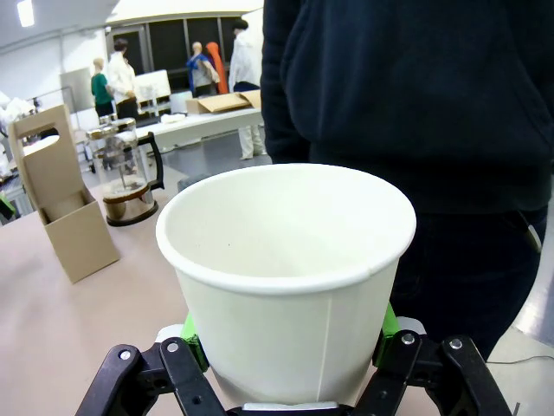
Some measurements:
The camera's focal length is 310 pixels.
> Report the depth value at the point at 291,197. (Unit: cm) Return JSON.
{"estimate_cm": 13.6}
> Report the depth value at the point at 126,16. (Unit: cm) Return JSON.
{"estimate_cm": 445.6}
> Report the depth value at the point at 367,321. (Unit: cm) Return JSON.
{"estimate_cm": 8.2}
